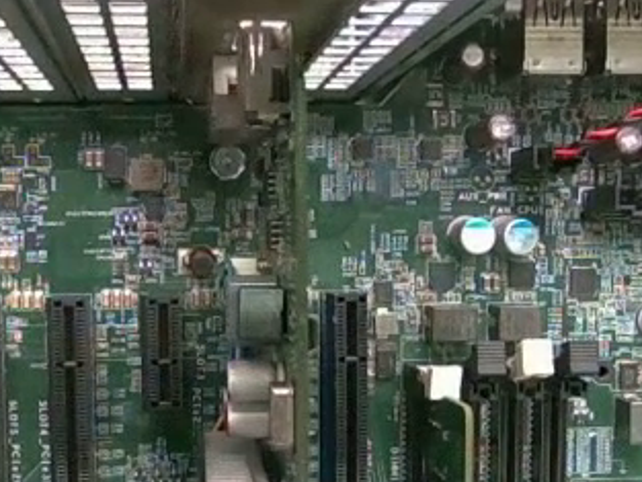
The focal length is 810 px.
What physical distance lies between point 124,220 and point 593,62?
107 mm

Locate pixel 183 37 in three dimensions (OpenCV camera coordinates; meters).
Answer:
(-0.021, -0.031, 0.124)

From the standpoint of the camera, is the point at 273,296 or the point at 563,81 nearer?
the point at 273,296

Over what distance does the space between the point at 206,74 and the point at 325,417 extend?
0.266 ft

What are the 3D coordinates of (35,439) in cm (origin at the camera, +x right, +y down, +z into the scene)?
(-6.4, 4.5, 17.4)

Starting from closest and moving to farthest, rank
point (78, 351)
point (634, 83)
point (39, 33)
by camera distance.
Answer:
point (39, 33), point (78, 351), point (634, 83)

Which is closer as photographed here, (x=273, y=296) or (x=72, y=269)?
(x=273, y=296)

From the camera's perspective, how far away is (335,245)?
0.19 m

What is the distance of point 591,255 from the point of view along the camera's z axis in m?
0.20

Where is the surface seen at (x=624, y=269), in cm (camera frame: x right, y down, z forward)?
(7.0, 0.7, 20.0)

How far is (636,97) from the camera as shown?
0.655 ft

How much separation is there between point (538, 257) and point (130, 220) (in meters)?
0.10

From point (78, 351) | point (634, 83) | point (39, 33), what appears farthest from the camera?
point (634, 83)

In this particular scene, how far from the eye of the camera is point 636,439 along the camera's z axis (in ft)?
0.64

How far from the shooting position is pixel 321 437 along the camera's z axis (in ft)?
0.60

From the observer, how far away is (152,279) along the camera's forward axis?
180 millimetres

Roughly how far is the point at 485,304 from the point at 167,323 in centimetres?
7.4

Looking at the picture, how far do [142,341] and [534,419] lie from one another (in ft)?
0.30

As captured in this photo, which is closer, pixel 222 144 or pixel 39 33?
pixel 39 33

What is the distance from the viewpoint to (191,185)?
18.2 cm

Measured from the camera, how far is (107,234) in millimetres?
178

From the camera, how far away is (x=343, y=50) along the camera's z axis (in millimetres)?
141
